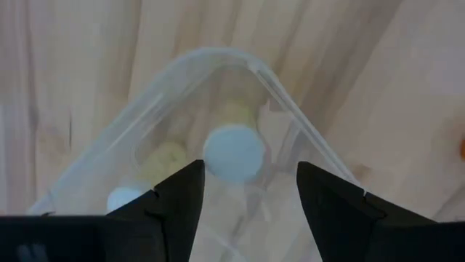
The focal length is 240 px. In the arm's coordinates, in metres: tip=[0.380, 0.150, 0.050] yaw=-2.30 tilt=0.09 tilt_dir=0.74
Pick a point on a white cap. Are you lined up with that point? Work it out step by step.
White cap: pixel (233, 153)
Spot straight below the gripper: (256, 174)
Offset right in the image: about -0.010 m
Offset up in the image: about 0.013 m
Image right, in the arm's axes = (cos(yaw), sin(yaw)) = (cos(-2.30), sin(-2.30)) = (-0.666, -0.746)
Image up, in the arm's axes = (-sin(yaw), cos(yaw)) = (0.746, -0.666)
Move = offset right * image right + offset up * image up = -0.010 * (-0.666, -0.746) + 0.013 * (0.746, -0.666) = (0.016, -0.001) m
Goal = tip + move = (0.380, 0.150) + (0.016, -0.001) = (0.396, 0.149) m
Distance to move = sqrt(0.016^2 + (-0.001)^2) = 0.016 m
Lined up (within 0.02 m)? 0.016 < 0.02, so yes
